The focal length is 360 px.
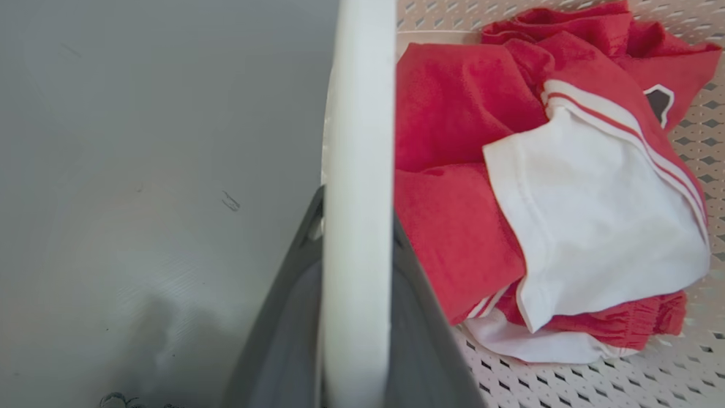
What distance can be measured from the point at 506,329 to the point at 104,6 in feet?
1.341

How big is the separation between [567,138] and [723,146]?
150 mm

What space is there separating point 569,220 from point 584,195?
1.3cm

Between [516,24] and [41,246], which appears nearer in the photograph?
[516,24]

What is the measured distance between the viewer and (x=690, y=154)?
233mm

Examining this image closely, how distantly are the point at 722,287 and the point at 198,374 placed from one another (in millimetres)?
439

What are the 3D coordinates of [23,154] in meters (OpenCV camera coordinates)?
(-0.301, -0.042, 0.285)

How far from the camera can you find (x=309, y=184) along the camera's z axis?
0.393 meters

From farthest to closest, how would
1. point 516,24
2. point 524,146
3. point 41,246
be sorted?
point 41,246 → point 516,24 → point 524,146

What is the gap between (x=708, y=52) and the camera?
0.201 m

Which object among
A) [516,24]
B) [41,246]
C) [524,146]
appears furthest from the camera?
[41,246]

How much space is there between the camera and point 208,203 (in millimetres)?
354

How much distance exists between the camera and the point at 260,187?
0.372 m

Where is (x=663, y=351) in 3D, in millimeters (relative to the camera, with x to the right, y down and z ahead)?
(174, 86, 216)

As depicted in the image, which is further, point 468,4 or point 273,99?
point 273,99

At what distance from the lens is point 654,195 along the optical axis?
168 millimetres

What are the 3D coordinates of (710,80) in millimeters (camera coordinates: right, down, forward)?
(211, -74, 214)

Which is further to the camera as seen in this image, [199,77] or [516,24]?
[199,77]

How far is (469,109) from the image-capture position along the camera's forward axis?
157 millimetres

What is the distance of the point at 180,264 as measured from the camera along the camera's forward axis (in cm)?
35.1

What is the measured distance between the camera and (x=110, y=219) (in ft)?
1.056

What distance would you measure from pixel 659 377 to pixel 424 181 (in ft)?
0.612

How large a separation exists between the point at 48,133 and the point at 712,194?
0.507 meters
